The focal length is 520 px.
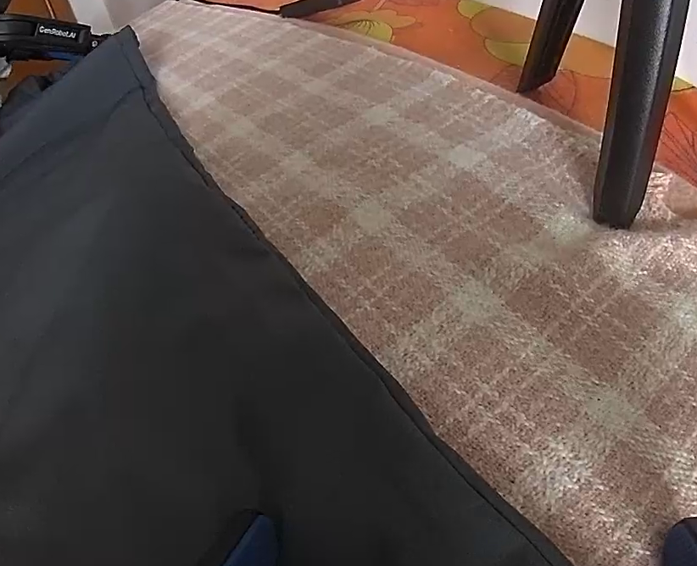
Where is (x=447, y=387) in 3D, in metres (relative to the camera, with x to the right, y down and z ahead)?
(0.018, 0.020, 0.095)

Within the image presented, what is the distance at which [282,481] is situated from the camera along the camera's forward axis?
97mm

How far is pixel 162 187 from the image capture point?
0.548 feet

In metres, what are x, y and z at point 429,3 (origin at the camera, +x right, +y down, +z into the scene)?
(0.033, -0.146, 0.241)

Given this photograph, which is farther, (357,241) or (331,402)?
(357,241)

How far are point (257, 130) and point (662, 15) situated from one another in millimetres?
126

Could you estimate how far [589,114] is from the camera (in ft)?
0.497

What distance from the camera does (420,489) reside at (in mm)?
87

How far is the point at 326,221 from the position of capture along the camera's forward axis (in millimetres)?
132

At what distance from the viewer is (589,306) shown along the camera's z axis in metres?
0.100

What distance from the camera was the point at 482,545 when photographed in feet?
0.255

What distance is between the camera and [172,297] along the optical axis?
13.5 centimetres

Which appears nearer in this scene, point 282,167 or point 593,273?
point 593,273

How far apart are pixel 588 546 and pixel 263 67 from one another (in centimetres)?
20.7

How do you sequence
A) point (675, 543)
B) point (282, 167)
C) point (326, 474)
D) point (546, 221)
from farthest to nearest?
point (282, 167), point (546, 221), point (326, 474), point (675, 543)

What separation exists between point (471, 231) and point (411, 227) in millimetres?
14

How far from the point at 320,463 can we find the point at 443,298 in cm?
4.2

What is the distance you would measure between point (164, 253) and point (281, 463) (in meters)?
0.077

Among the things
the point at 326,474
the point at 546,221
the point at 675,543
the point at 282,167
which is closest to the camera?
the point at 675,543

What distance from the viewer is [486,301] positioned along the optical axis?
106 millimetres

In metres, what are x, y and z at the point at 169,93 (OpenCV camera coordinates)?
(-0.083, -0.086, 0.216)

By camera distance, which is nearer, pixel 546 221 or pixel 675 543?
pixel 675 543

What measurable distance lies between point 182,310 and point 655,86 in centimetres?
12.6
